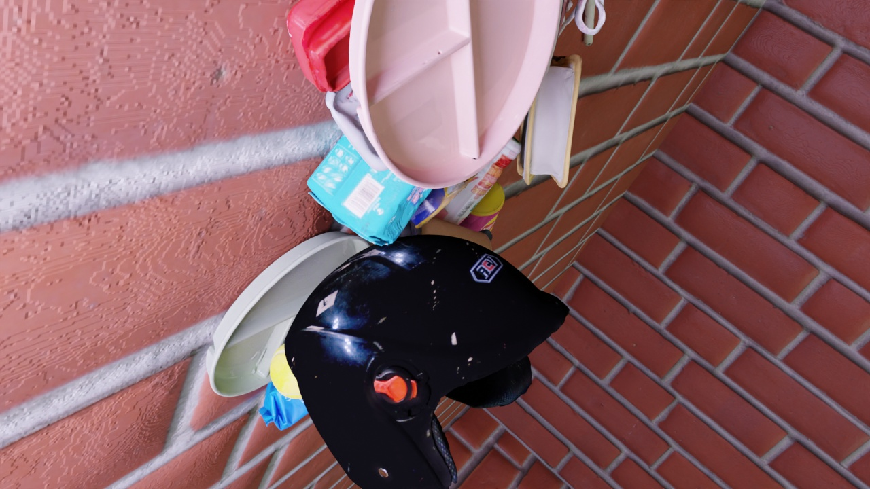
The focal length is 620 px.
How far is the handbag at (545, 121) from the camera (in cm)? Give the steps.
Endpoints: (575, 55), (559, 188)
Actual size ≈ 17.9 cm
Size in pixels = √((575 - 559)² + (188 - 55)²) = 134 px
Depth = focal length × actual size / size in pixels = 620 × 17.9 / 134 = 82.8 cm
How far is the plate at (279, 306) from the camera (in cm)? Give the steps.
Endpoints: (334, 231), (215, 393)
Actual size ≈ 22.3 cm
Size in pixels = √((334 - 215)² + (393 - 231)²) = 201 px
Depth = focal length × actual size / size in pixels = 620 × 22.3 / 201 = 68.8 cm
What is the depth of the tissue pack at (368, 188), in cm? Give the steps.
Endpoints: (320, 163), (410, 220)
Actual size ≈ 9.6 cm
Size in pixels = √((410 - 320)² + (220 - 163)²) = 107 px
Depth = focal length × actual size / size in pixels = 620 × 9.6 / 107 = 55.6 cm
